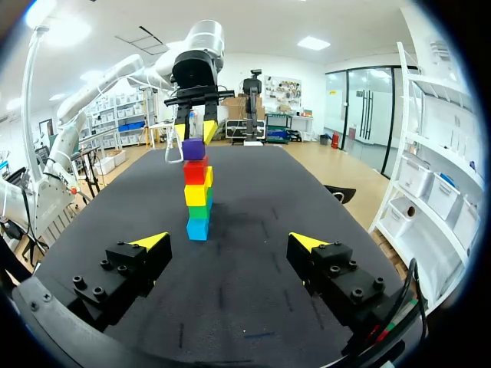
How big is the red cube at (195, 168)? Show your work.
True size ≈ 3.6 cm
Opposite edges: (195, 160), (195, 184)
Size in the image = 184 − 160 = 24 px
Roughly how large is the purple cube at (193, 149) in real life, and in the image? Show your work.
True size ≈ 3.4 cm
Opposite edges: (182, 149), (204, 149)
Size in the image = 204 − 182 = 22 px
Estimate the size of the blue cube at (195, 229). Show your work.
True size ≈ 3.4 cm
Opposite edges: (187, 229), (208, 229)
Size in the image = 208 − 187 = 21 px
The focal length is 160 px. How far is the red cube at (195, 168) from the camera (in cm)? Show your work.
Depth = focal length × true size / size in the image = 160 × 3.6 / 24 = 24.0 cm
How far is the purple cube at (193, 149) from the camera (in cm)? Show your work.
Depth = focal length × true size / size in the image = 160 × 3.4 / 22 = 24.7 cm
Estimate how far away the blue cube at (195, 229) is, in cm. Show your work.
Depth = focal length × true size / size in the image = 160 × 3.4 / 21 = 25.9 cm
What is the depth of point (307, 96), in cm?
414.9
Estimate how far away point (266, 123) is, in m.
4.150
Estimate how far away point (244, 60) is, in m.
3.647
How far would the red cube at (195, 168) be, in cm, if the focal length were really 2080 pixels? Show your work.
Depth = focal length × true size / size in the image = 2080 × 3.6 / 24 = 312.0 cm
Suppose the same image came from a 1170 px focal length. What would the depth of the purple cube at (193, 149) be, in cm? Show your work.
Depth = focal length × true size / size in the image = 1170 × 3.4 / 22 = 180.8 cm
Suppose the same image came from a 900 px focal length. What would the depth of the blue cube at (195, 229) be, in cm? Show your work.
Depth = focal length × true size / size in the image = 900 × 3.4 / 21 = 145.7 cm
